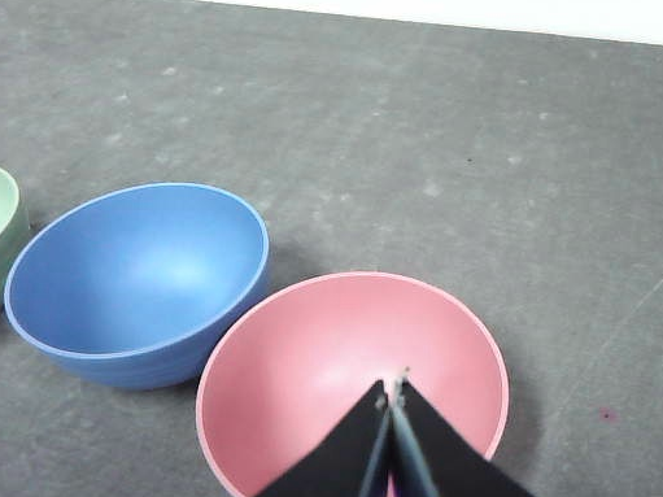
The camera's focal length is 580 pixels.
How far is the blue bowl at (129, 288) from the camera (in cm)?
36.5
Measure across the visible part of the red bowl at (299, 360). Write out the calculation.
True size ≈ 14.9 cm
Opposite edges: (196, 404), (499, 350)
Size in pixels = √((499 − 196)² + (404 − 350)²) = 308 px
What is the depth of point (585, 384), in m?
0.367
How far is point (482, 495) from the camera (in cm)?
8.2
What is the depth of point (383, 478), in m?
0.111
